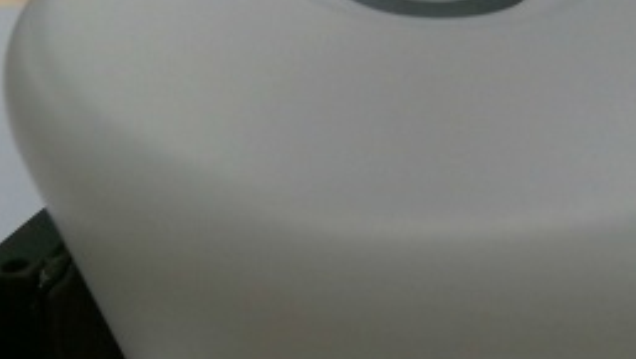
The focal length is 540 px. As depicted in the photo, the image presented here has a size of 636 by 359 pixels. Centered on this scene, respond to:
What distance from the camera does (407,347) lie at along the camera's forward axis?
4.5cm

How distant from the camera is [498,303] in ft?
0.14

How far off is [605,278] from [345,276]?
2.1 centimetres

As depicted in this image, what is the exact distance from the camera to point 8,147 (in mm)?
245

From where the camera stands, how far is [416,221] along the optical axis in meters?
0.04

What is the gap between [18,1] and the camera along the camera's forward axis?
36.4cm

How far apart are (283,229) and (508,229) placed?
1.8cm

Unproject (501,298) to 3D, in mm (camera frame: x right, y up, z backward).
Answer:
(15, -10, -43)

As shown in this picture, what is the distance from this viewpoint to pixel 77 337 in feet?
0.25

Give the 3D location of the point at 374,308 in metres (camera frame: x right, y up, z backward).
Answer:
(0.005, -0.011, -0.044)

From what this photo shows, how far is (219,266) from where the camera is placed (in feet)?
0.16

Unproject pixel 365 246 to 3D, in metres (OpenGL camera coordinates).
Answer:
(0.004, -0.005, -0.043)

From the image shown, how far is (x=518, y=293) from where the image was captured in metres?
0.04

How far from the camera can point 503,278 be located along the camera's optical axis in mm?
42

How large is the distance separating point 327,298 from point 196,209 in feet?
0.05
